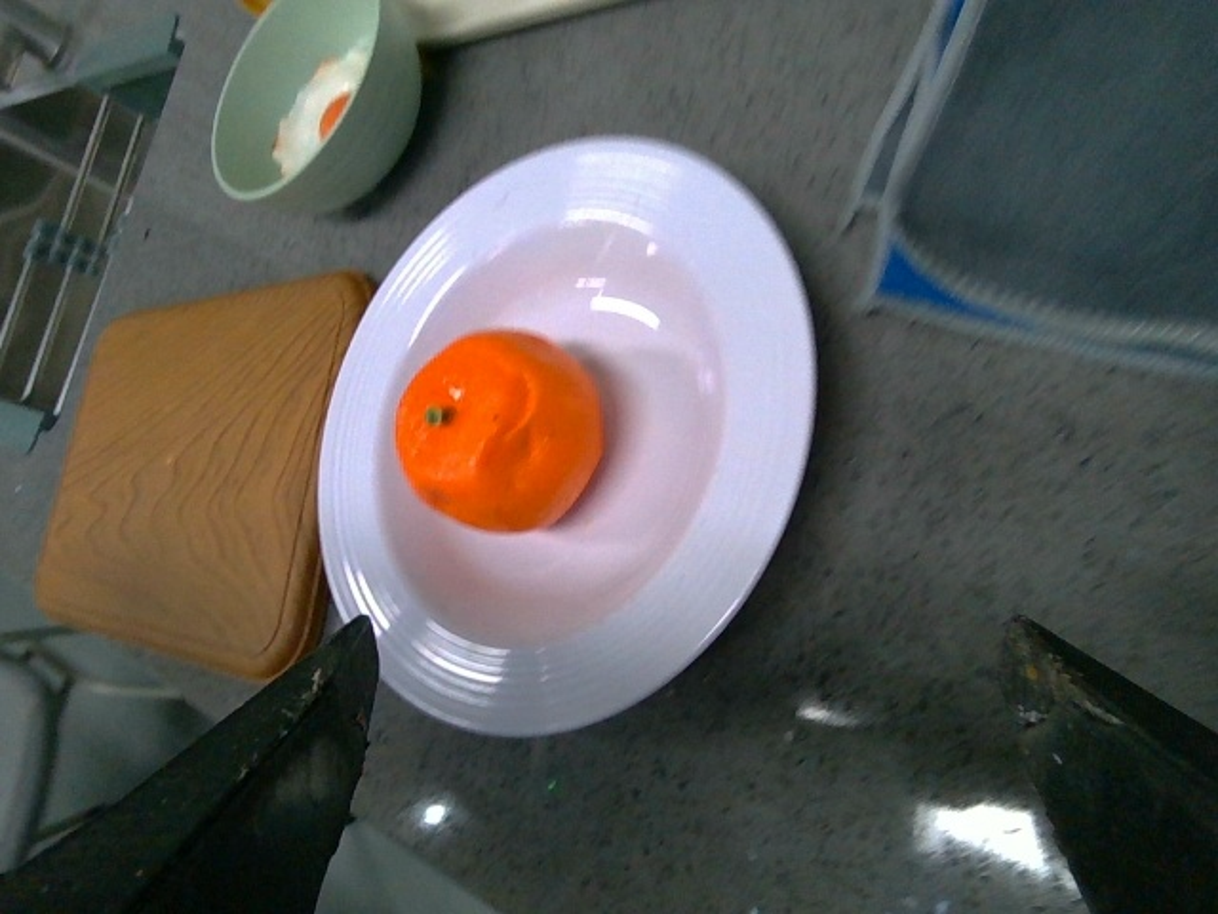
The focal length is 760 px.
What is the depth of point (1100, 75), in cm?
20.9
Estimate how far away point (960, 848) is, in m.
0.20
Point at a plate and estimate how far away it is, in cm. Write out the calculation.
Pixel: (619, 248)
Edges: (429, 713), (704, 161)
Size in the image = √((704 − 429)² + (713 − 161)²) = 617 px
Real size ≈ 21.5 cm
Depth = focal length × real size / size in the image = 760 × 21.5 / 617 = 26.5 cm
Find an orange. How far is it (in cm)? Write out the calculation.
Pixel: (501, 437)
Edges: (409, 383), (591, 474)
Size in the image = √((591 − 409)² + (474 − 383)²) = 203 px
Real size ≈ 7.2 cm
Depth = focal length × real size / size in the image = 760 × 7.2 / 203 = 27.0 cm
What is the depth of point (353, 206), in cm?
42.9
